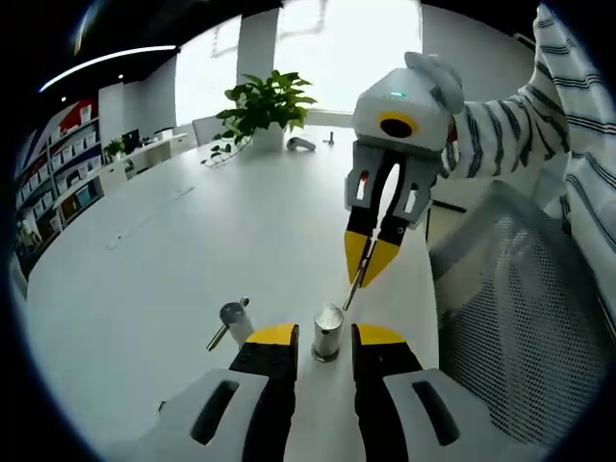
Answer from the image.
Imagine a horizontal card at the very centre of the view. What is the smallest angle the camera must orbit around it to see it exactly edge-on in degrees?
around 35°
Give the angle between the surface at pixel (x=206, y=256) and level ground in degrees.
around 0°
